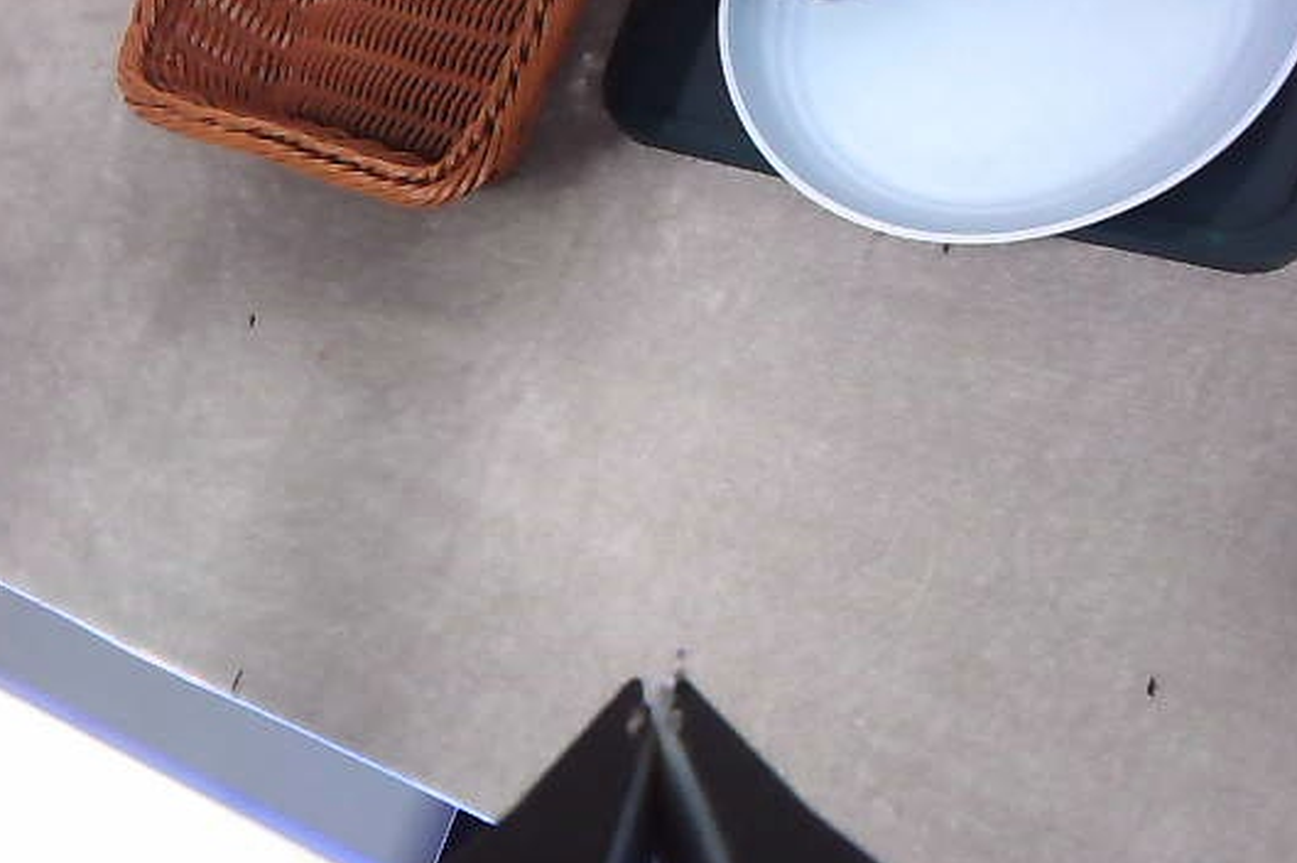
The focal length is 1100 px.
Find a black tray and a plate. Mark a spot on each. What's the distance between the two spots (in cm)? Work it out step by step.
Black tray: at (1256, 209), depth ≈ 36.3 cm
Plate: at (1026, 82), depth ≈ 39.4 cm
Difference across the image ≈ 8.4 cm
Depth difference = 39.4 - 36.3 = 3.1 cm
Straight-line distance = sqrt(difference across the image^2 + depth difference^2) = sqrt(8.4^2 + 3.1^2) = 9.0 cm
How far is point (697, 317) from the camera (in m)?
0.425
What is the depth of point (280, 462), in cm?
47.7
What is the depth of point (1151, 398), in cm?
36.6
